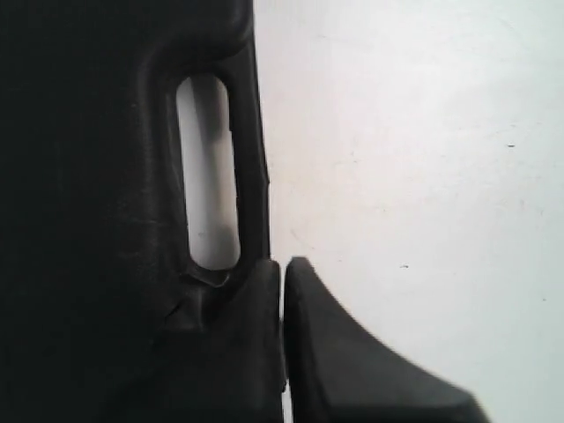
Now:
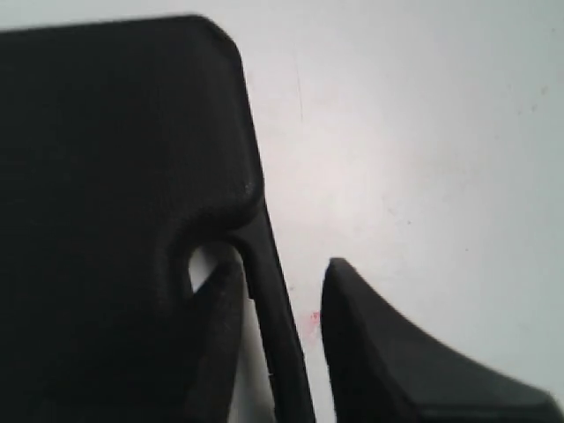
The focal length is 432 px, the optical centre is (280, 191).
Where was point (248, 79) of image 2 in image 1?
out of view
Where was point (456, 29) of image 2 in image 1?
out of view
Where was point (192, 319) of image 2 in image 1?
on the gripper
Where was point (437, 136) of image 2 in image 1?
out of view
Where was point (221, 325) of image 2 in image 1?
on the gripper
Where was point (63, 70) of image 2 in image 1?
out of view
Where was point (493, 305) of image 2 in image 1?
out of view
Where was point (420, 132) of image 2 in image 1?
out of view
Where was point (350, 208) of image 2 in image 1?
out of view
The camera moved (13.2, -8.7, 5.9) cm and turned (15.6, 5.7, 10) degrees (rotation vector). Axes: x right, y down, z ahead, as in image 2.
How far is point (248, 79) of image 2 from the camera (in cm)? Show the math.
In image 1: out of view, so can't triangulate
Estimated depth ≈ 22.8 cm
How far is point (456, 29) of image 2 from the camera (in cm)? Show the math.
In image 1: out of view, so can't triangulate
Estimated depth ≈ 25.9 cm
